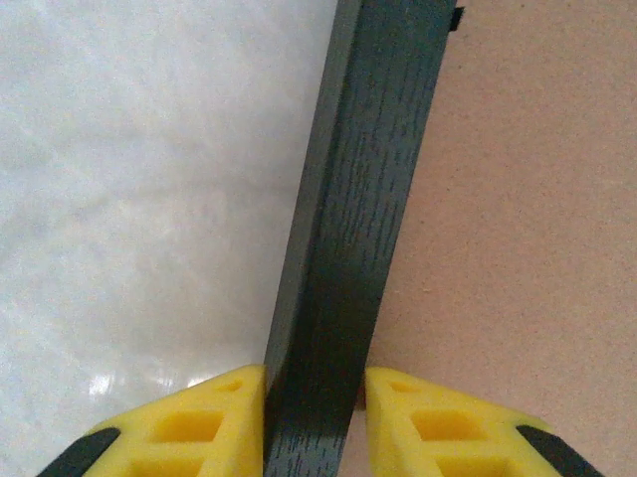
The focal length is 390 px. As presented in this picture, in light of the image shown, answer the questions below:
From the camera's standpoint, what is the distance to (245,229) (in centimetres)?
9.9

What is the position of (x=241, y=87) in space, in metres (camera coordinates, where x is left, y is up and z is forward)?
(0.017, 0.036, 0.092)

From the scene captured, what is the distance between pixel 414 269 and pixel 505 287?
0.101ft

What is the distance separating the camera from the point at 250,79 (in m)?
0.092

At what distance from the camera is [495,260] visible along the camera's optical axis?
0.114 metres

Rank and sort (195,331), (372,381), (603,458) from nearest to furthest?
(372,381) → (195,331) → (603,458)

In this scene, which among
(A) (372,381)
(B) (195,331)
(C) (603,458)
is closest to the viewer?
(A) (372,381)

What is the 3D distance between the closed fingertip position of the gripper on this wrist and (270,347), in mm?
15

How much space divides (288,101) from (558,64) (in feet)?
0.242

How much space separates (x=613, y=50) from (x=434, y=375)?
104 mm

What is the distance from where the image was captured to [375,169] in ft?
0.251

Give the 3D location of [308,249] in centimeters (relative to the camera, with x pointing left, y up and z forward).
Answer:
(0.1, -0.2, 7.7)

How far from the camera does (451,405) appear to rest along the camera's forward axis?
0.070 m

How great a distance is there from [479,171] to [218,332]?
8.3 centimetres

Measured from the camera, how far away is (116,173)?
9.1 centimetres

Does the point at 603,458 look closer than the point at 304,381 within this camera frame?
No

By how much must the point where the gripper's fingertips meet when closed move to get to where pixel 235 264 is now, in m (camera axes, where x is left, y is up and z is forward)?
(0.021, 0.029, 0.008)

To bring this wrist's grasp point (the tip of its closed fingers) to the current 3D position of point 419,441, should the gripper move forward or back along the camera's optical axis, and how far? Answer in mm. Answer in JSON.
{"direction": "back", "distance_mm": 33}

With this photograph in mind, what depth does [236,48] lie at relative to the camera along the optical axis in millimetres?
90

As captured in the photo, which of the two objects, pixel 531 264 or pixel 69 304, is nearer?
pixel 69 304

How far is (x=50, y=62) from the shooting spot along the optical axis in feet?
0.275

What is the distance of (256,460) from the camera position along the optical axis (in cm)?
7.6

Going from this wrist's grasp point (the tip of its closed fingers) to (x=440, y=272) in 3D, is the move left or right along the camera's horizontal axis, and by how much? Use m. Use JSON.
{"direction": "right", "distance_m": 0.035}

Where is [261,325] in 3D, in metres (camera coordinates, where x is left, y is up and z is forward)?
(0.014, -0.023, 0.105)

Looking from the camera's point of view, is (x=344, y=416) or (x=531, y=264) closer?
(x=344, y=416)

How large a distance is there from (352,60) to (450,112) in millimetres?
42

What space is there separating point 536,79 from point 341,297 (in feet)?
0.264
